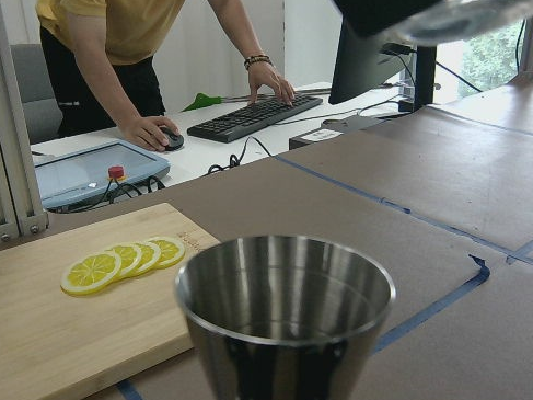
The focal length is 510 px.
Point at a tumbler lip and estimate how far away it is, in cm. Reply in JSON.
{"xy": [324, 341], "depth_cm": 12.4}
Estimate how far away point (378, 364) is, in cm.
39.1
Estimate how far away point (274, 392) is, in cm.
13.0
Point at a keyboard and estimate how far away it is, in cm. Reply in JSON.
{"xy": [229, 127], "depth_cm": 127.2}
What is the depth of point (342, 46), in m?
0.93
